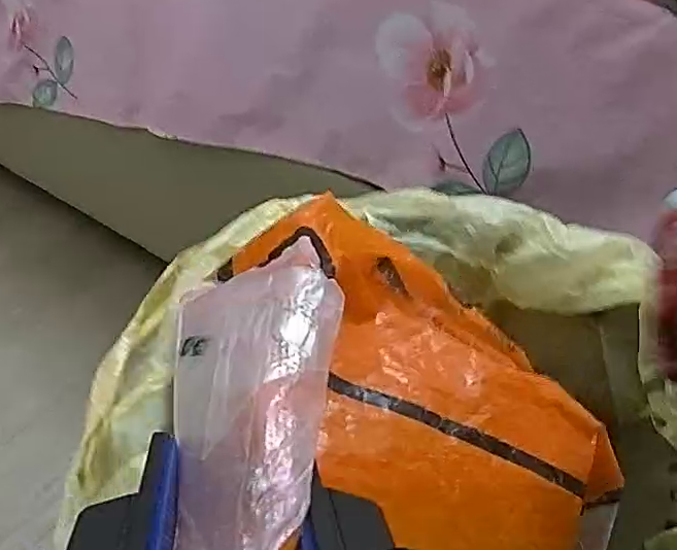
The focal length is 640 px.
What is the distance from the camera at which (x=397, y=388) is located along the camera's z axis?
149 mm

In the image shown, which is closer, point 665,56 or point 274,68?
point 665,56

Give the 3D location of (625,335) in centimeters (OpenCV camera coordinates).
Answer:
(11.7, 2.3, 23.7)

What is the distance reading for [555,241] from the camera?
24.6 cm

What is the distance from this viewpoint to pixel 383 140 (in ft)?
1.980

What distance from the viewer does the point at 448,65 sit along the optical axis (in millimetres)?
535

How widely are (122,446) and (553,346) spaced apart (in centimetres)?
18.0

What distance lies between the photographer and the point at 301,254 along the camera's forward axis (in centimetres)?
13.5

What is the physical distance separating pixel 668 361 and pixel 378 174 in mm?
514

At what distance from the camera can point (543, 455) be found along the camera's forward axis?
0.531ft

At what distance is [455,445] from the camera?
0.149 meters

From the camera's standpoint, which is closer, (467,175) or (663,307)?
(663,307)

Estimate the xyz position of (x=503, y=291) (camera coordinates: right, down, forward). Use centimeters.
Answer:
(6.6, 0.6, 24.7)

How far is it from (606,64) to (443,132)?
0.166 meters

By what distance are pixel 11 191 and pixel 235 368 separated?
3.422 feet

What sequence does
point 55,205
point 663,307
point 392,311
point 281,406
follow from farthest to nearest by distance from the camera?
point 55,205
point 392,311
point 663,307
point 281,406

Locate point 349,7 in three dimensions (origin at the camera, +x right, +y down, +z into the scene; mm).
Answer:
(18, -247, 552)

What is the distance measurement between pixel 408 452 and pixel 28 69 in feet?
2.846

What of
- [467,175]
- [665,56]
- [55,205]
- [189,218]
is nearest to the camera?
[665,56]

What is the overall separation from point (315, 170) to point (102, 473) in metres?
0.549

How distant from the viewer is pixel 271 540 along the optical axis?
0.084 meters

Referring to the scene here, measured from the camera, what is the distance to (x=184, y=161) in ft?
2.461

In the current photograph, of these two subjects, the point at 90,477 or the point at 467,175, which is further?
the point at 467,175
